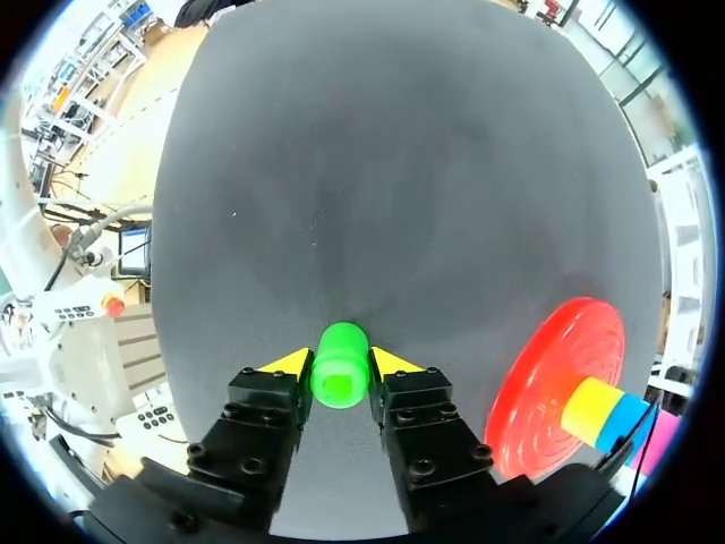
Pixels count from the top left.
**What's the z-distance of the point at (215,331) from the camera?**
14cm.

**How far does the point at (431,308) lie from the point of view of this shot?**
13cm.

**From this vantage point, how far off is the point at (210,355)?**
14cm.

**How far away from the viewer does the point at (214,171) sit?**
15cm.

